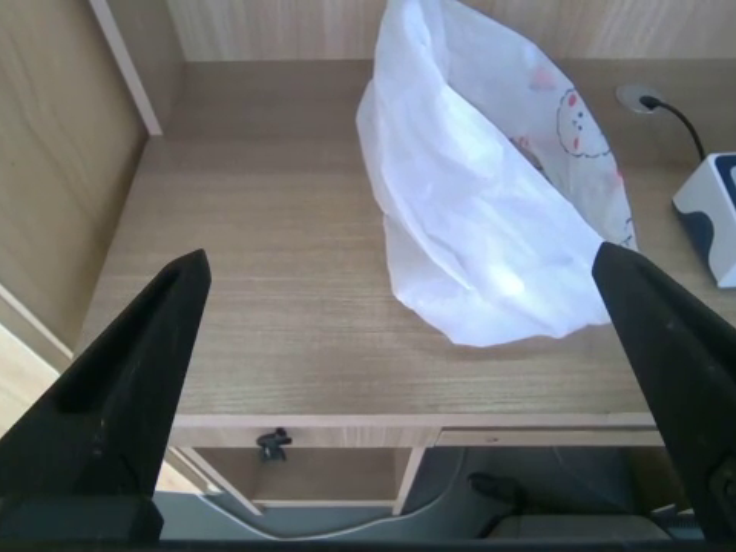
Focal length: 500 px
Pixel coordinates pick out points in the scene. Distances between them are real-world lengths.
direct distance the spot at pixel <98, 195>–the spot at pixel <223, 129>: 15.2 cm
camera range to the spot at pixel <348, 276>: 46.1 cm
depth to the spot at pixel <557, 78>: 50.2 cm
the spot at pixel <560, 509> depth estimate: 100.7 cm
the spot at pixel <223, 129> observed depth: 56.9 cm
sensor-to-spot at pixel <321, 273> distance: 46.2 cm
measured distance the spot at pixel <362, 368> to the spot at pixel <348, 276>: 8.9 cm
distance from camera to the spot at pixel <98, 195>: 49.5 cm
